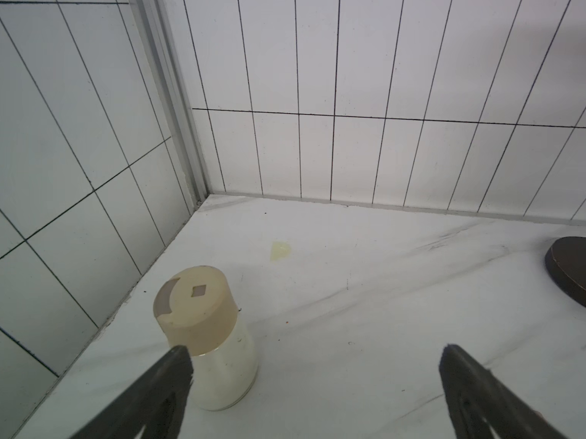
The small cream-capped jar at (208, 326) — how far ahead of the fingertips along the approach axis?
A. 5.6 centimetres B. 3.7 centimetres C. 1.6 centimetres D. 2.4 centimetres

A. 5.6 centimetres

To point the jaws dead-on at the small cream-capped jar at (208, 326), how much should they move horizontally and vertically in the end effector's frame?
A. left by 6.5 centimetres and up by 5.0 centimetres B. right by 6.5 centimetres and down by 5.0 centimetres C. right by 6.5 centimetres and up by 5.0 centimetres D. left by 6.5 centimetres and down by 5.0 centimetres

D. left by 6.5 centimetres and down by 5.0 centimetres

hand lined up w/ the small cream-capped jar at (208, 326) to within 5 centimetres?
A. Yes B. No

B. No

